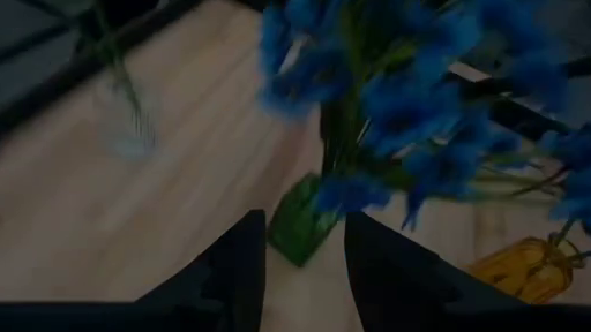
Of the spot at <94, 73> and the yellow vase at <522, 268>, which sits deeper in the scene?
Answer:
the spot at <94, 73>
Say how far the wooden bench at <76, 203> is from the spot at <31, 256>. Answer in cm. Round it.
Answer:
6cm
The wooden bench at <76, 203> and the spot at <425, 235>: which one is nearer to the camera?
Answer:
the wooden bench at <76, 203>
Can you tell how far the spot at <12, 200> is from the camera? Answer in cm. Round it.
Answer:
32cm
What depth does the camera see the spot at <22, 128> at? Answer in cm. Round it.
Answer:
37cm
Judge whether the spot at <372, 285> lies more than 4cm away from the camera. (Y/N)
Answer:
Y
Tell me how far it is between the spot at <425, 235> and the yellow vase at <522, 268>. Answer in cm. Round it.
Answer:
11cm
